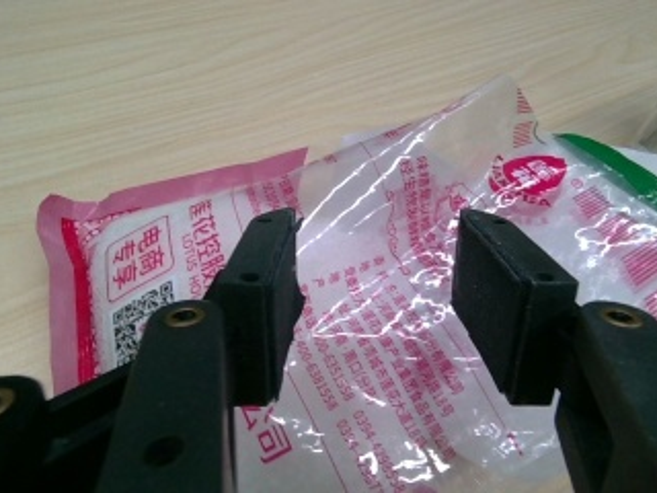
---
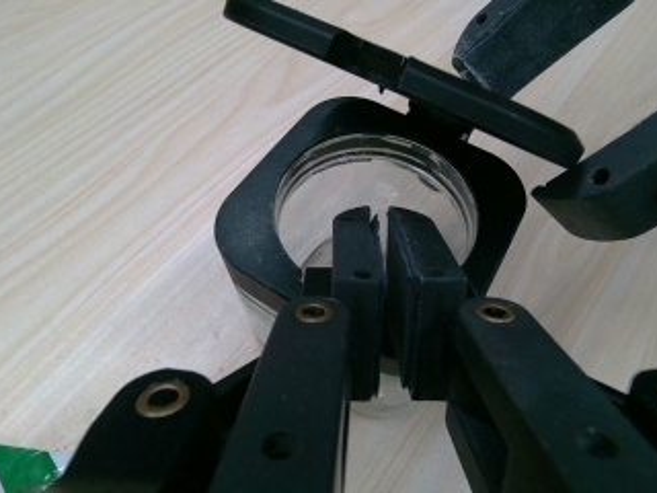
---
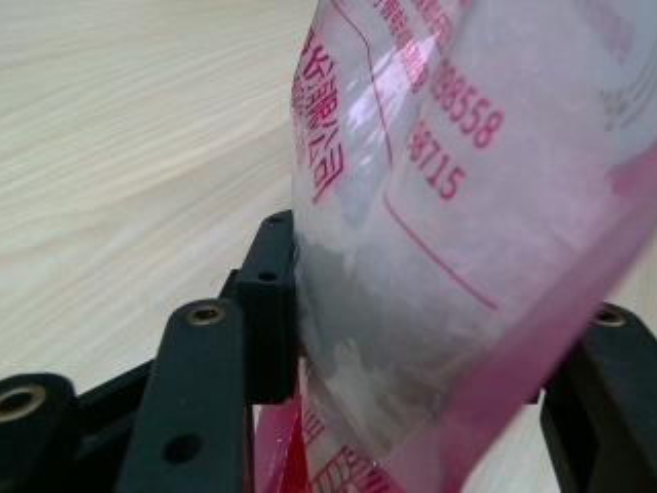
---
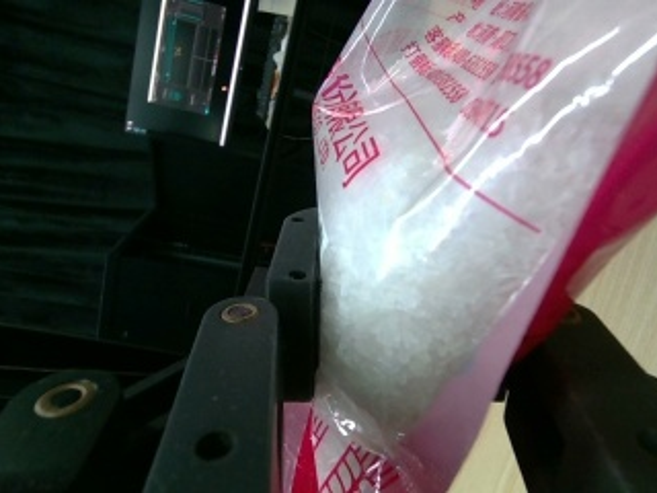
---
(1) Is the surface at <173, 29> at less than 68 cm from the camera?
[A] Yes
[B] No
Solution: [B] No
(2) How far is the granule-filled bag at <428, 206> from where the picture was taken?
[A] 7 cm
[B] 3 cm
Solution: [A] 7 cm
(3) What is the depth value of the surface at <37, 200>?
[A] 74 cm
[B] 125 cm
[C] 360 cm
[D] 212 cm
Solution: [D] 212 cm
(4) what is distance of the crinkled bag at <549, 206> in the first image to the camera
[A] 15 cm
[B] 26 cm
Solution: [A] 15 cm
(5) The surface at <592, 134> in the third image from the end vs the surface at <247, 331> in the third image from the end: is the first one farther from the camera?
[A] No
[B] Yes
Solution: [B] Yes
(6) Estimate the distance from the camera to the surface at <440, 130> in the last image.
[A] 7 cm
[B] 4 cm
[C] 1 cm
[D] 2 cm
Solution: [A] 7 cm
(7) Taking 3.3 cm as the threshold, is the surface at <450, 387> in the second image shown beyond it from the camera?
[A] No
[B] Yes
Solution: [B] Yes
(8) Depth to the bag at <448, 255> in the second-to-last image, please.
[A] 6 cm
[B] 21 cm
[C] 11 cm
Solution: [A] 6 cm
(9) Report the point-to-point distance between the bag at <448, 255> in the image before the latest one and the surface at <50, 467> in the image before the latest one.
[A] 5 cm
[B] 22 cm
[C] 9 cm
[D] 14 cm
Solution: [A] 5 cm
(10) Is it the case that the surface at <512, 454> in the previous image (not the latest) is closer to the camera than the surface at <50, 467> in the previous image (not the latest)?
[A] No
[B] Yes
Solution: [A] No
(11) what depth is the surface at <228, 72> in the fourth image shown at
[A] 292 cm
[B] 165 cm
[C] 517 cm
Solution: [B] 165 cm
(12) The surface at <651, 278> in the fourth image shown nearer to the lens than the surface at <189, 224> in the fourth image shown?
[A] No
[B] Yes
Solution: [B] Yes
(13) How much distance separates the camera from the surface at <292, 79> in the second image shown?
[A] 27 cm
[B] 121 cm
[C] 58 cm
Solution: [A] 27 cm
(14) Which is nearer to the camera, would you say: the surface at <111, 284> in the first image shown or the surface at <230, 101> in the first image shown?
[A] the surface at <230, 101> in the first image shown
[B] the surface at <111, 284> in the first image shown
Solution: [B] the surface at <111, 284> in the first image shown
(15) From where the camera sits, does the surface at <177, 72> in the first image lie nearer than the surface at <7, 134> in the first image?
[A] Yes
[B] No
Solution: [B] No
